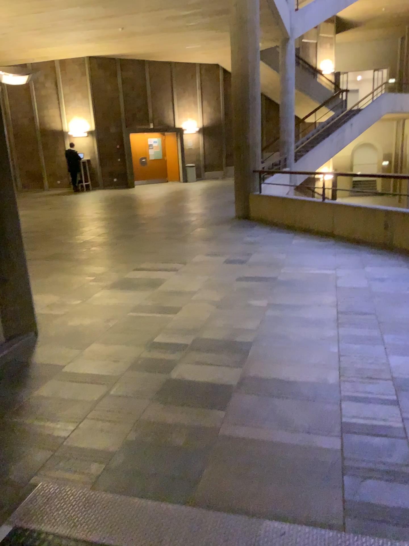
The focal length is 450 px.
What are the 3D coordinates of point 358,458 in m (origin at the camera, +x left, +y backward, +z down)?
(-0.71, -2.09, 0.88)

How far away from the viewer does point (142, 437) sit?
2293 mm

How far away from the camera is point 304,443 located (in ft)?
7.21

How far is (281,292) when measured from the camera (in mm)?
4410

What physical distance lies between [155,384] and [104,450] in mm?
656

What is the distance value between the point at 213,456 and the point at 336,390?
92 centimetres

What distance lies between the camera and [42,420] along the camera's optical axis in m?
2.48

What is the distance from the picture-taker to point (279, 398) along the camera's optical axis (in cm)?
259

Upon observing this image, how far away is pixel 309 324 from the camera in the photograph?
363cm

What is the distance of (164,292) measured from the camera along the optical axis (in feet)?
15.1

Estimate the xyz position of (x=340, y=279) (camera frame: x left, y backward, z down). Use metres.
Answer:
(-1.42, -4.68, 0.13)

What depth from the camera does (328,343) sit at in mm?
3277

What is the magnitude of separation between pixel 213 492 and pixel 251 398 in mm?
761

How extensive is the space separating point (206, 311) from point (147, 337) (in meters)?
0.70

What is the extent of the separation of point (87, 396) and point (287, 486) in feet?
4.30

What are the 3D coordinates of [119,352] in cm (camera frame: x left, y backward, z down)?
(61, -329, 62)

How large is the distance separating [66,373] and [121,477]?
116 cm

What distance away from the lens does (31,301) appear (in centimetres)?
450
